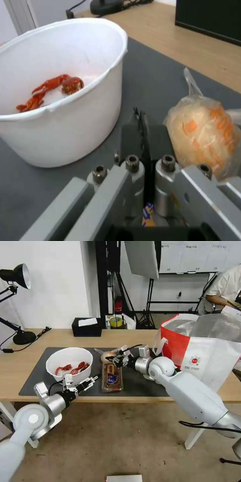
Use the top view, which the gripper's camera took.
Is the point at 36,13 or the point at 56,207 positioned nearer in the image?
the point at 56,207

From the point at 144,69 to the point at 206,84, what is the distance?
13.0 centimetres

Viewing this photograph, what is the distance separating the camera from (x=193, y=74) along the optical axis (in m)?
0.332

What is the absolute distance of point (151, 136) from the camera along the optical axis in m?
0.109

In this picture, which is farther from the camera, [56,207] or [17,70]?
[17,70]

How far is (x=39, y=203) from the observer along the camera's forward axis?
0.694 feet

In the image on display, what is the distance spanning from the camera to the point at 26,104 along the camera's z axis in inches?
12.61

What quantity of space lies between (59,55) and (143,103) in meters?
0.189

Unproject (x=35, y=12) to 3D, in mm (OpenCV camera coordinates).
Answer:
(-421, -404, 820)

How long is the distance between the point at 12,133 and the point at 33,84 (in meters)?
0.175

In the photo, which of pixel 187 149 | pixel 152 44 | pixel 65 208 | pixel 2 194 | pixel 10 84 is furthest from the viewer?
pixel 152 44

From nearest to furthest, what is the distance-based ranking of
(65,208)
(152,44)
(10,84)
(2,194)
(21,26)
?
(65,208)
(2,194)
(10,84)
(152,44)
(21,26)

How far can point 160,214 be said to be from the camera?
3.71 inches

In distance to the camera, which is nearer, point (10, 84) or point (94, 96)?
point (94, 96)

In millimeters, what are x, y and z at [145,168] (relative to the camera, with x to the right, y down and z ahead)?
(16, 22, 101)

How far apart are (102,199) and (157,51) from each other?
38.9cm

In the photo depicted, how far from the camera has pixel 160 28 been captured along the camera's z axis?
19.79 inches

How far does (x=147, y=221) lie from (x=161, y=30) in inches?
17.55

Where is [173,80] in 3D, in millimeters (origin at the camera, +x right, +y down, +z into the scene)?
(108, -62, 329)

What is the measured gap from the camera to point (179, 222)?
0.287ft

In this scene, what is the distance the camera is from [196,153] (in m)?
0.178

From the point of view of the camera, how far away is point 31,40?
0.310 meters

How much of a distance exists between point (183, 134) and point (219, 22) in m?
0.352
